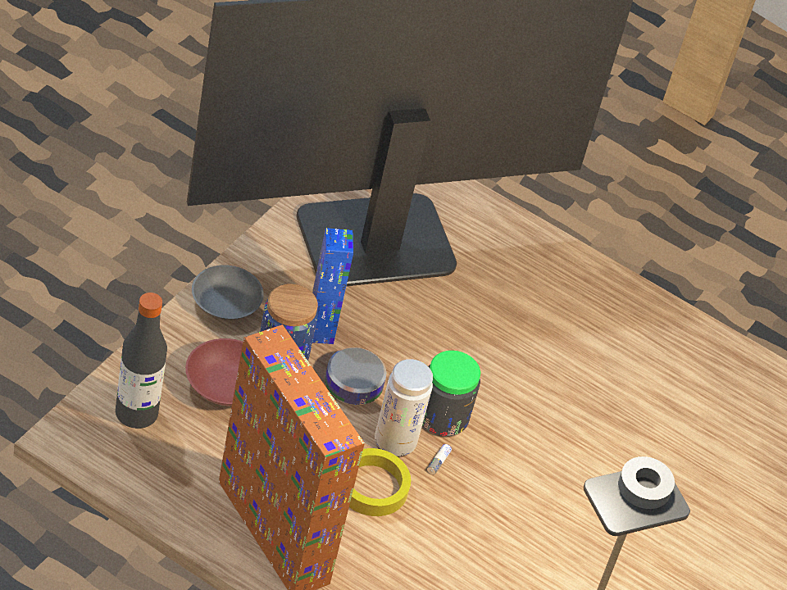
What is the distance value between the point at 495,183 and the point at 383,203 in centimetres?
151.5

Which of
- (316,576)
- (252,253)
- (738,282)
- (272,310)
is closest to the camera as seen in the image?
(316,576)

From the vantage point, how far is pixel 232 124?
322.4 centimetres

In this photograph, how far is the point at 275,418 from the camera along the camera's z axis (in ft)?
9.574

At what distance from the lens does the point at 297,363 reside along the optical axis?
2.914m

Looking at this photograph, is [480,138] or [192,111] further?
[192,111]

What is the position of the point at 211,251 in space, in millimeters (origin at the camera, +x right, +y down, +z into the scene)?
(-364, -86, 4624)

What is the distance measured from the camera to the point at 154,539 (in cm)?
307.9

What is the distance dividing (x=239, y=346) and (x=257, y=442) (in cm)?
32.3

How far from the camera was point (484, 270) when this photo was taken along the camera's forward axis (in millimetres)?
3504

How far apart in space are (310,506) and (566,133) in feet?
2.696

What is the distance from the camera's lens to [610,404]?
3.361 metres

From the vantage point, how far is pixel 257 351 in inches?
114.82

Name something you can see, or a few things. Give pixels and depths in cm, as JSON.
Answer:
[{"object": "jar", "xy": [404, 407], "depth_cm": 314.7}, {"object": "monitor", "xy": [395, 110], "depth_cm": 329.6}]

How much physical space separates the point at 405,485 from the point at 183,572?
102.6 cm

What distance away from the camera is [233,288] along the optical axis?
338.8 centimetres

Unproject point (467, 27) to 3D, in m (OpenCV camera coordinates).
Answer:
(0.103, -0.373, 3.211)

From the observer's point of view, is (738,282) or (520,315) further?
(738,282)
